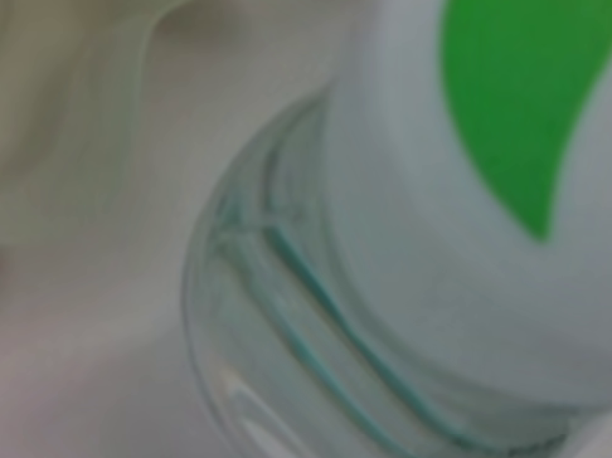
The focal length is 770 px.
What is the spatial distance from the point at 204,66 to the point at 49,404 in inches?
4.16

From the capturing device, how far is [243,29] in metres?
0.236

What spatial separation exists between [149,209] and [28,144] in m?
0.038

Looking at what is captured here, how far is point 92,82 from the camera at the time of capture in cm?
21.7

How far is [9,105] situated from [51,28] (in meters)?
0.026

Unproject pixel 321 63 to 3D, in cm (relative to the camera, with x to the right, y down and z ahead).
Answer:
(0.5, -5.0, 23.5)

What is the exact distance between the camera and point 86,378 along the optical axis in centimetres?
20.6

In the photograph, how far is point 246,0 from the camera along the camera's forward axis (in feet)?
0.783

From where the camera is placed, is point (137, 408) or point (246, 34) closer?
point (137, 408)

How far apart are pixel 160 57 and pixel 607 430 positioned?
6.61 inches

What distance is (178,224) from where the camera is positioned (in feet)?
0.717

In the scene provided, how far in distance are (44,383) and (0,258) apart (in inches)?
1.43

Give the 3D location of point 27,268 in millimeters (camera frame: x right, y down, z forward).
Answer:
(-76, 11, 212)

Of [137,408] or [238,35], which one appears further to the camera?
[238,35]

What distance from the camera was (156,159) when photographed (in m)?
0.223

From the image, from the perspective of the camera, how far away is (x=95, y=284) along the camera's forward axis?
0.697 feet

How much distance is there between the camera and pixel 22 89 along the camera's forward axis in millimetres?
224

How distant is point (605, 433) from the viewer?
21.2 centimetres

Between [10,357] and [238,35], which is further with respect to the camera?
[238,35]

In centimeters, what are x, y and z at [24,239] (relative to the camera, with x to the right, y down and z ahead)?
(-7.7, 0.3, 21.4)

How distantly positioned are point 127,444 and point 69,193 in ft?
0.233
